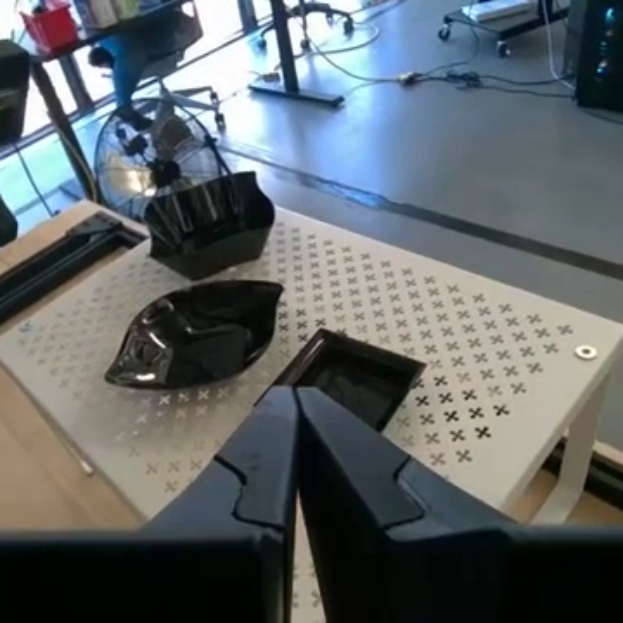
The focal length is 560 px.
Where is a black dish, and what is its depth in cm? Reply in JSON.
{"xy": [199, 334], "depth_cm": 31.4}
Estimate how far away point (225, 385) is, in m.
0.311
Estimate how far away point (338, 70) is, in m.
3.529
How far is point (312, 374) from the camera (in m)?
0.295
